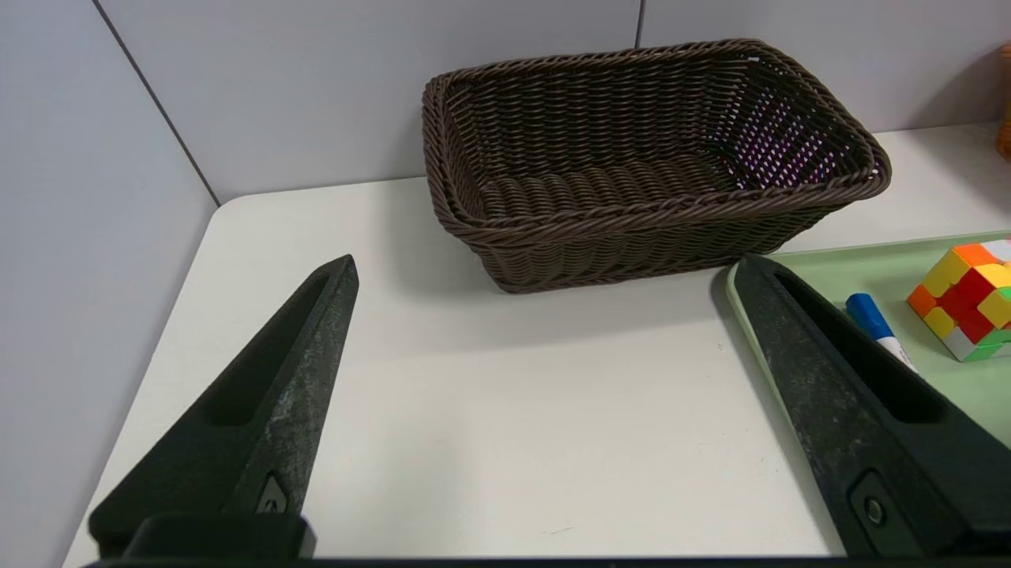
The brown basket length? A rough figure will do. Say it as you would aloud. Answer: twelve inches
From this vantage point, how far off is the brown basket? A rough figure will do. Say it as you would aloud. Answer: nineteen inches
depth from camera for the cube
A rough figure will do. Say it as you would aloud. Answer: thirteen inches
